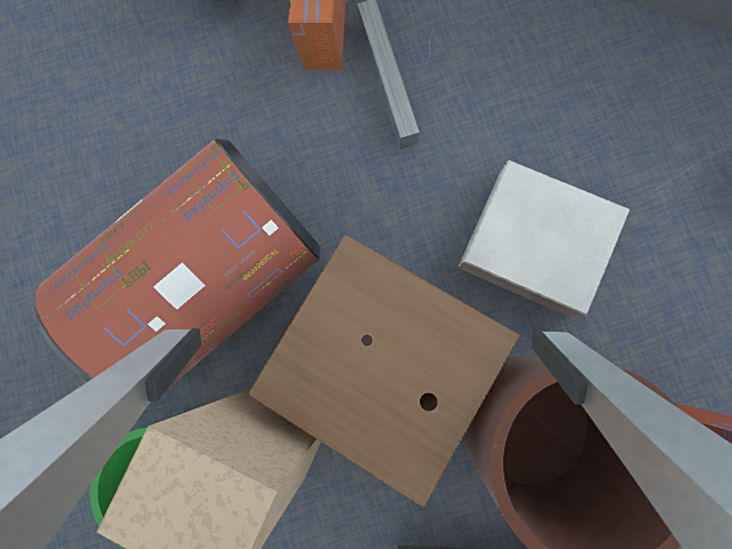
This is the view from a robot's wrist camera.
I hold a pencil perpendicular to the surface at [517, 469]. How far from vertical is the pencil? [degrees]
0
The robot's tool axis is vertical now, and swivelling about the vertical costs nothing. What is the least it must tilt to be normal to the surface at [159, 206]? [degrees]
26
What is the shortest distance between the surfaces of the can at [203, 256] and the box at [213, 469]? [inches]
0.9
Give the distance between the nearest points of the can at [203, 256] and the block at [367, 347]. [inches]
0.5
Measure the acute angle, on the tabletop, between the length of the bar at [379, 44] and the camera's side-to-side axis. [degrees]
74
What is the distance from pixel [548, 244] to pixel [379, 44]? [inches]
5.6
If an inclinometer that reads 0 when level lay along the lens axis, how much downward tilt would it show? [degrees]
82
